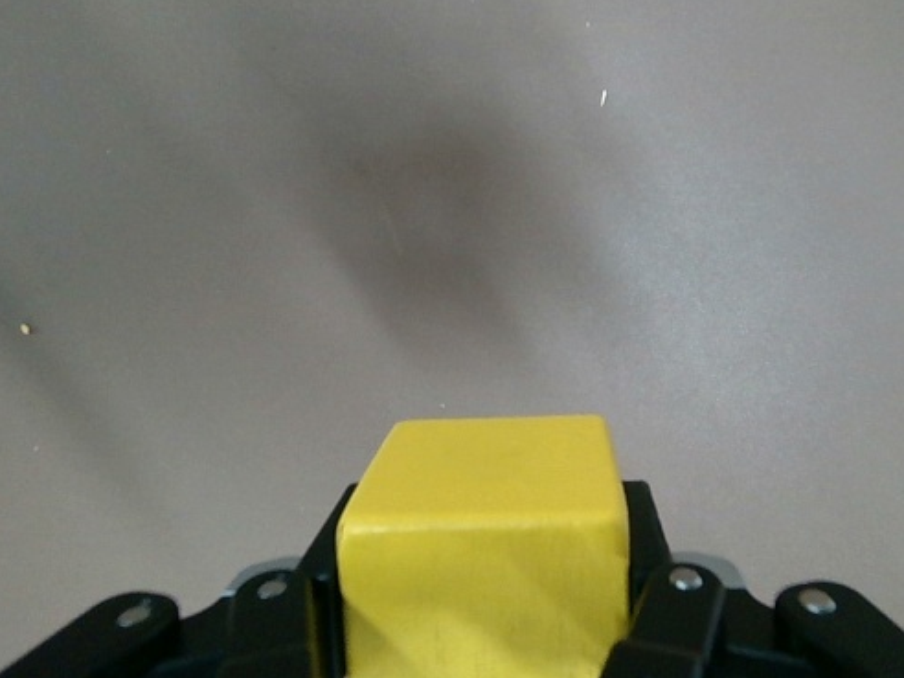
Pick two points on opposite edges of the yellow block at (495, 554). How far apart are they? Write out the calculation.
True span ≈ 4.8 cm
Edges: (339, 554), (627, 554)
Span in the image = 627 - 339 = 288 px
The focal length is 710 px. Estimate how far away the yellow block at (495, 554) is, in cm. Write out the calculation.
Distance = focal length * true span / span in the image = 710 * 4.8 / 288 = 11.8 cm
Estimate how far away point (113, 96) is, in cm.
29.9
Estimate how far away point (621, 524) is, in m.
0.119
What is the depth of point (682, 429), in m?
0.312
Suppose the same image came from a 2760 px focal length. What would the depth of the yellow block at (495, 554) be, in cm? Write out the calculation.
Distance = focal length * true span / span in the image = 2760 * 4.8 / 288 = 46.0 cm
